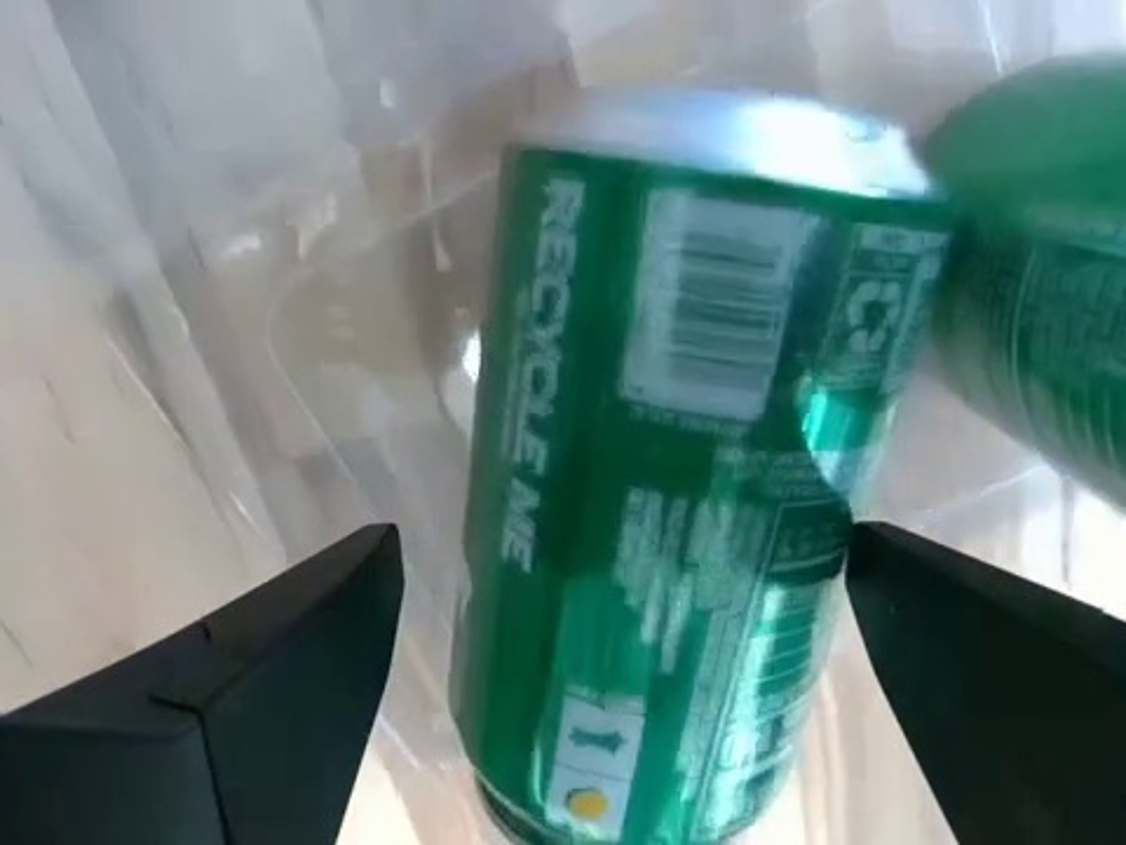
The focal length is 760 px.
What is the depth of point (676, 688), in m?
0.092
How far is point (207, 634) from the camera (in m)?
0.071
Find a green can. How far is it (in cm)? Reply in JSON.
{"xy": [679, 447], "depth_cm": 8.3}
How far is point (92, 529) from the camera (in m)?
0.147
